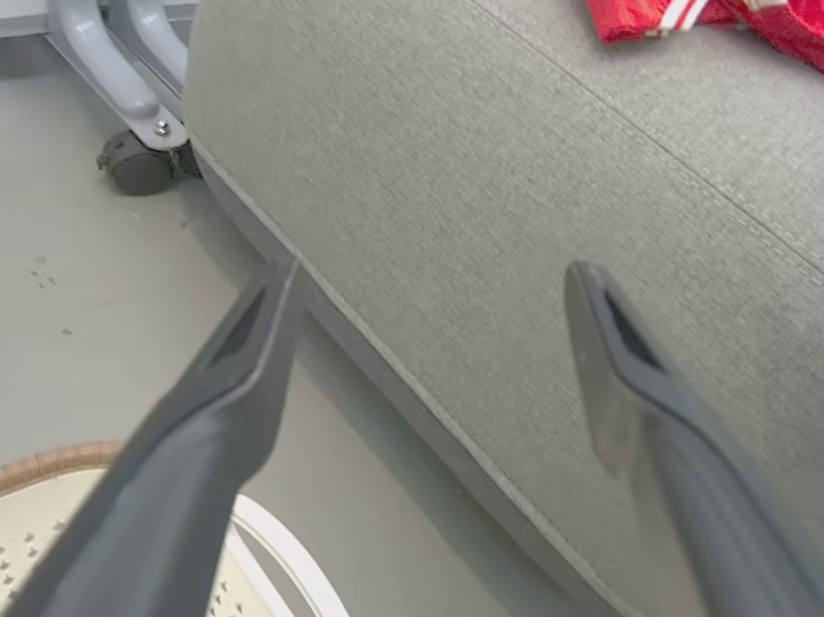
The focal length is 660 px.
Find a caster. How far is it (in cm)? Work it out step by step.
Position in the image: (141, 167)
Opposite edges: (102, 149), (169, 185)
Size in the image = sqrt((169 - 102)**2 + (185 - 149)**2) = 76 px
Physical size ~ 6.5 cm
Distance from the camera = focal length * physical size / size in the image = 660 * 6.5 / 76 = 56.4 cm
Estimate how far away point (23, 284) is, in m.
0.508
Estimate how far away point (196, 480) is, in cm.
7.1
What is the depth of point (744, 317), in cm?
28.3
